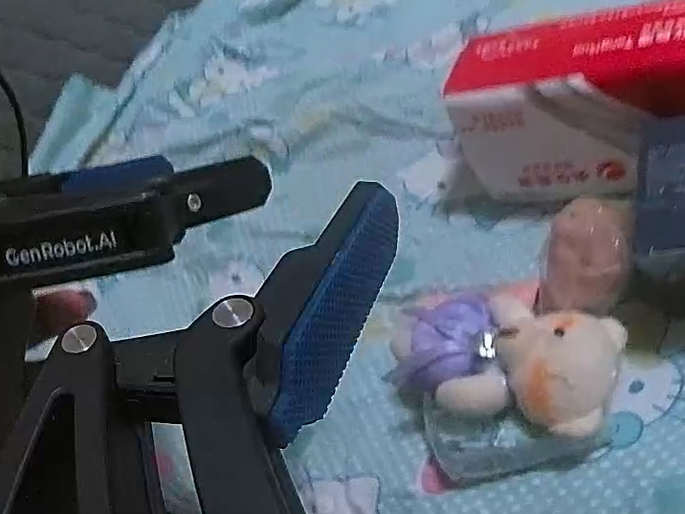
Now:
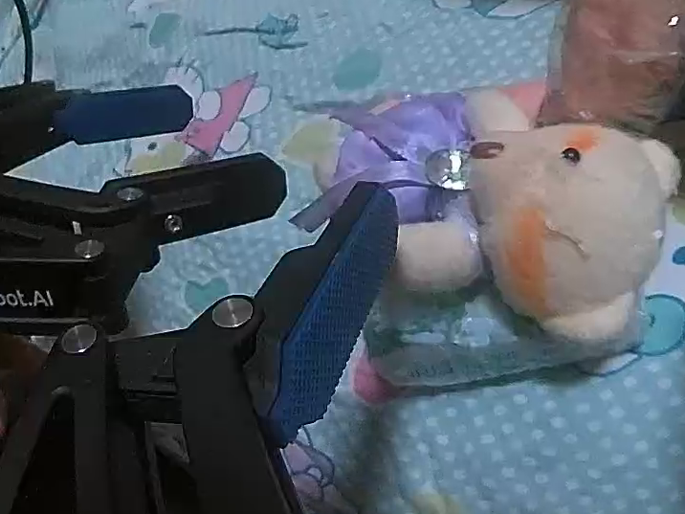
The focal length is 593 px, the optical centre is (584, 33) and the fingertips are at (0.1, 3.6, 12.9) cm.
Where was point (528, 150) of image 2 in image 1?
[533, 331]
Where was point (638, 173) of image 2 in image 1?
[601, 338]
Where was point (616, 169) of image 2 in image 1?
[587, 337]
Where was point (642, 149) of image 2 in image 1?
[602, 324]
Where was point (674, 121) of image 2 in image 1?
[623, 303]
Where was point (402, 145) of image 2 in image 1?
[452, 330]
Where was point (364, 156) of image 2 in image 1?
[428, 337]
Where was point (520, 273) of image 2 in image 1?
[534, 399]
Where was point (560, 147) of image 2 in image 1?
[552, 328]
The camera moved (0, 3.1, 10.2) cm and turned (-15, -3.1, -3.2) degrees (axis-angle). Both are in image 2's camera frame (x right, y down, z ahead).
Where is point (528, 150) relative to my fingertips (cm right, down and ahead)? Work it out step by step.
Match in image 1: (533, 331)
Lens distortion: too large to triangulate
Estimated depth ≈ 13.9 cm
Right of the camera = (x - centre x) · depth / focal length = (528 - 584) · 13.9 / 593 = -1.3 cm
Down from the camera = (y - centre y) · depth / focal length = (150 - 33) · 13.9 / 593 = 2.7 cm
Offset = (right, down, depth) - fingertips = (-1.3, 2.7, 13.9) - (0.1, 3.6, 12.9) = (-1.4, -0.9, 1.0) cm
If I closed now, would that point be between the fingertips? maybe
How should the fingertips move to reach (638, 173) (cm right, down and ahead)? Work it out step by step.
Match in image 1: (601, 338)
Lens distortion: too large to triangulate
Estimated depth ≈ 14.2 cm
Right of the camera = (x - centre x) · depth / focal length = (638 - 584) · 14.2 / 593 = 1.3 cm
Down from the camera = (y - centre y) · depth / focal length = (173 - 33) · 14.2 / 593 = 3.4 cm
Offset = (right, down, depth) - fingertips = (1.3, 3.4, 14.2) - (0.1, 3.6, 12.9) = (1.2, -0.2, 1.3) cm
If I closed now, would that point be between the fingertips? maybe
